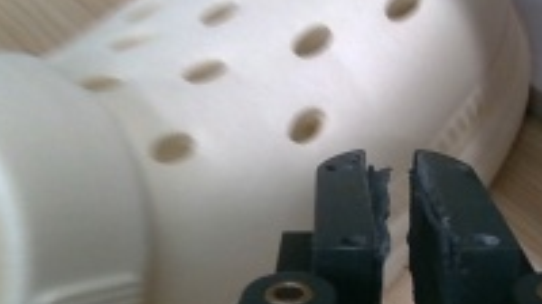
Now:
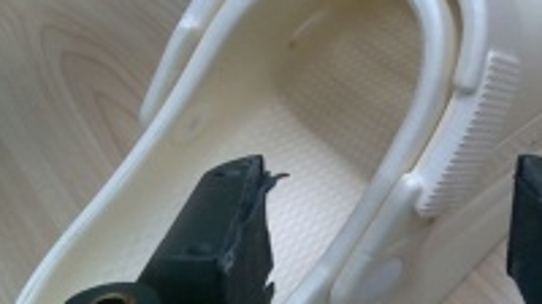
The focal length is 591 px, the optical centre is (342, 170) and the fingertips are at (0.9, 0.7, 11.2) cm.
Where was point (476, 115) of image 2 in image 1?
out of view
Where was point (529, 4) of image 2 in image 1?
[200, 169]
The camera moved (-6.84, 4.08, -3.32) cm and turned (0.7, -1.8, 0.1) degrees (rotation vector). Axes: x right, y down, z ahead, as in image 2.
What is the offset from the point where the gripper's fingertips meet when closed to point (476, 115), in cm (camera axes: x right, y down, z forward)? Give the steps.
Match in image 1: out of view, so can't triangulate
Depth by eye ≈ 12.2 cm
Right of the camera = (x − centre x) × depth / focal length = (476 − 342) × 12.2 / 591 = 2.8 cm
Down from the camera = (y − centre y) × depth / focal length = (115 − 170) × 12.2 / 591 = -1.1 cm
From the fingertips = (right, down, depth) − fingertips = (2.8, -1.1, 12.2) − (0.9, 0.7, 11.2) = (1.9, -1.8, 1.0) cm
Between the fingers? maybe
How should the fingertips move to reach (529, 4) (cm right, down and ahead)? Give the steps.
Match in image 1: (200, 169)
Lens distortion: small
Without the rotation = (200, 169) rotated by (-0.7, 1.8, -0.1) degrees = (219, 176)
Shift in x = 219 − 529 = -310 px
Pixels from centre = 219 − 342 = -123 px
Depth = (focal length × move right − pixels from centre × move ahead) / shift = (591 × (-6.84) − (-123) × (-3.32)) / (-310) = (-4042.44 − 408.36) / (-310) = -4450.8 / (-310) = 14.4 cm
Right of the camera = (x − centre x) × depth / focal length = (529 − 342) × 14.4 / 591 = 4.6 cm
Down from the camera = (y − centre y) × depth / focal length = (4 − 170) × 14.4 / 591 = -4.0 cm
From the fingertips = (right, down, depth) − fingertips = (4.6, -4.0, 14.4) − (0.9, 0.7, 11.2) = (3.7, -4.7, 3.2) cm
Between the fingers? no
